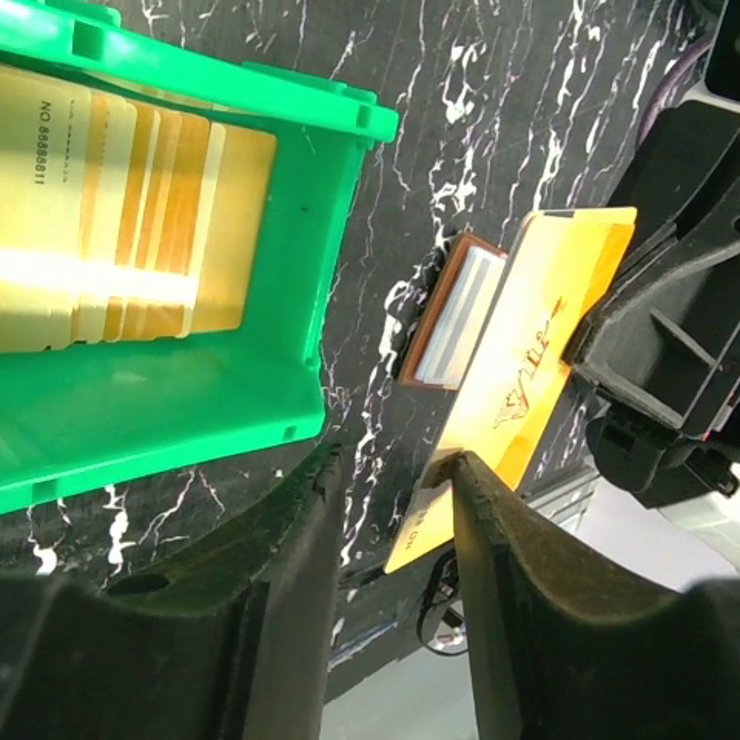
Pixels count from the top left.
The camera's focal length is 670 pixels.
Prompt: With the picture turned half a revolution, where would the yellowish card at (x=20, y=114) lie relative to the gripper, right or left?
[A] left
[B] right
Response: B

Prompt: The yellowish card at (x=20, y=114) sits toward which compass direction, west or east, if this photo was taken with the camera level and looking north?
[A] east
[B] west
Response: B

